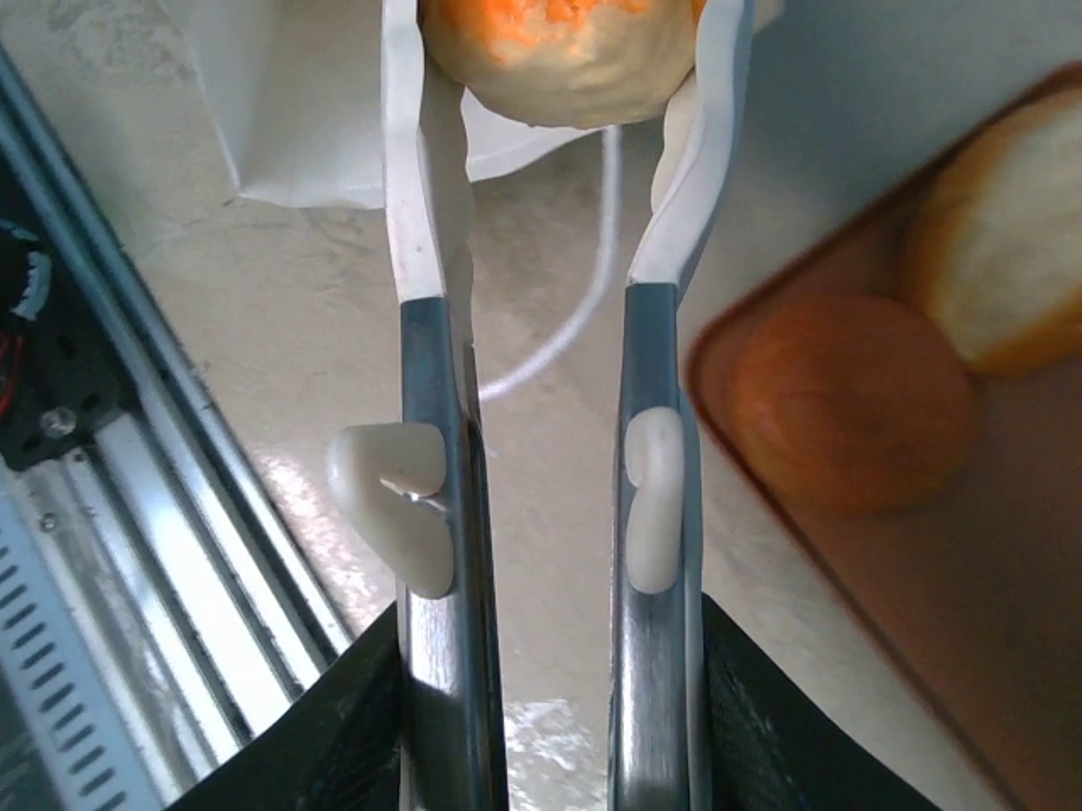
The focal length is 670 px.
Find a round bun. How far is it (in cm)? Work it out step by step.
Location: (993, 252)
Endpoints: (991, 127), (991, 374)
Apparent size = 374 - 127 = 247 px
Real size ≈ 10.5 cm
Depth = focal length · real size / apparent size = 670 · 10.5 / 247 = 28.5 cm
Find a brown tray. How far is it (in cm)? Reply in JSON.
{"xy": [964, 582], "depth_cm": 27.6}
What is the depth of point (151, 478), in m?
0.325
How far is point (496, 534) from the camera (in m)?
0.302
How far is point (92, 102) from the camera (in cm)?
37.5
